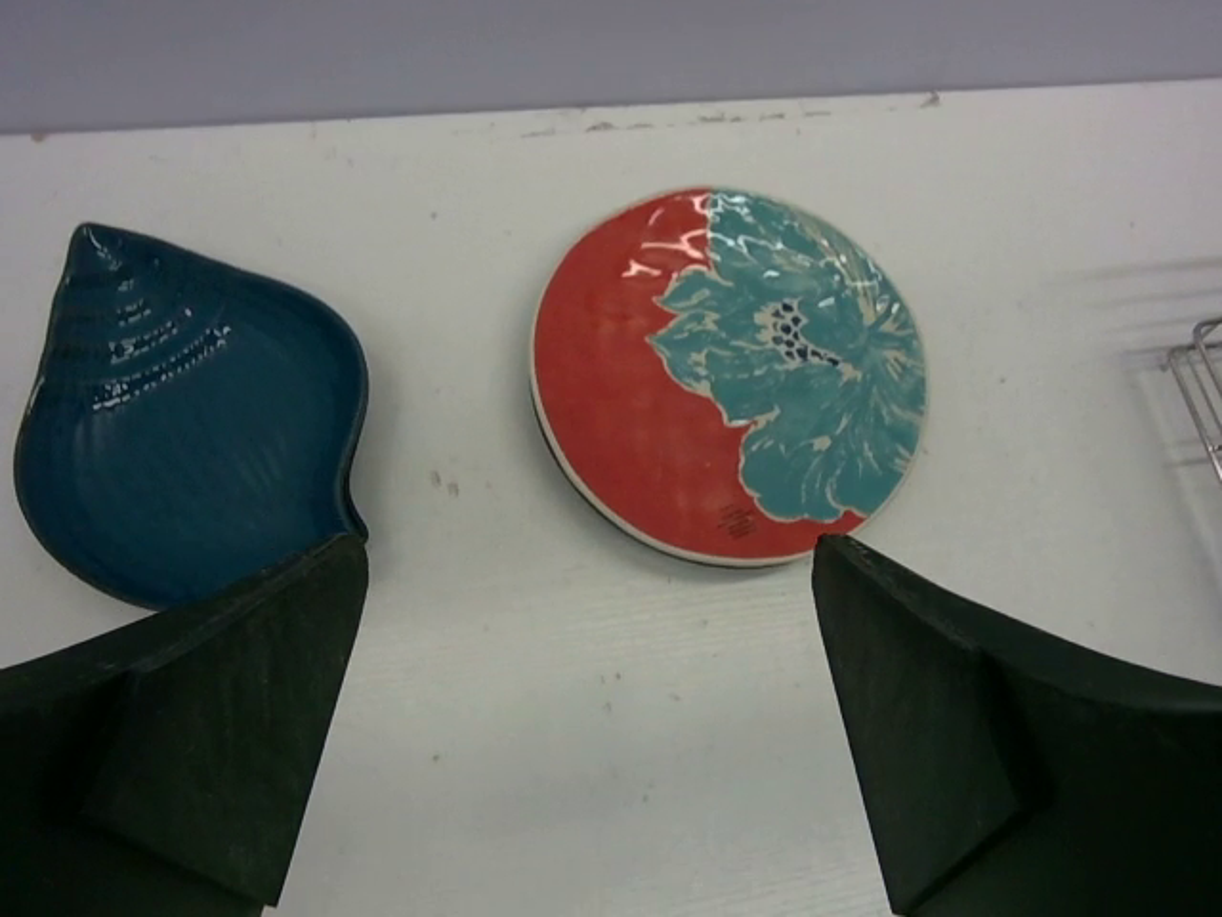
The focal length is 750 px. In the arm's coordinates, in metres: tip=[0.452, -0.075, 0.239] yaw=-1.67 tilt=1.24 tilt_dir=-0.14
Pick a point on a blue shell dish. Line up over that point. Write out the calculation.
Blue shell dish: pixel (172, 421)
Going straight down, the gripper lands at: (554, 665)
Offset right in the picture ≈ -0.181 m
Offset up in the picture ≈ 0.105 m
Picture right, in the arm's axes = (cos(yaw), sin(yaw)) = (cos(-1.67), sin(-1.67)) = (-0.099, -0.995)
Picture up, in the arm's axes = (-sin(yaw), cos(yaw)) = (0.995, -0.099)
Move = offset right × picture right + offset up × picture up = -0.181 × (-0.099, -0.995) + 0.105 × (0.995, -0.099) = (0.122, 0.170) m
Goal = tip + move = (0.452, -0.075) + (0.122, 0.170) = (0.574, 0.095) m
Length of the move = √(0.122² + 0.170²) = 0.209 m
Lined up before the move (within 0.02 m)? 0.209 ≥ 0.02, so no
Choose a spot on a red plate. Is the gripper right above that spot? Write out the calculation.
Red plate: pixel (631, 383)
Going straight down, the gripper lands at: (554, 665)
Offset right in the picture ≈ 0.036 m
Offset up in the picture ≈ 0.140 m
Picture right, in the arm's axes = (cos(yaw), sin(yaw)) = (cos(-1.67), sin(-1.67)) = (-0.099, -0.995)
Picture up, in the arm's axes = (-sin(yaw), cos(yaw)) = (0.995, -0.099)
Move = offset right × picture right + offset up × picture up = 0.036 × (-0.099, -0.995) + 0.140 × (0.995, -0.099) = (0.136, -0.050) m
Goal = tip + move = (0.452, -0.075) + (0.136, -0.050) = (0.588, -0.125) m
Length of the move = √(0.136² + (-0.050)²) = 0.145 m
Lined up (within 0.02 m)? 0.145 ≥ 0.02, so no
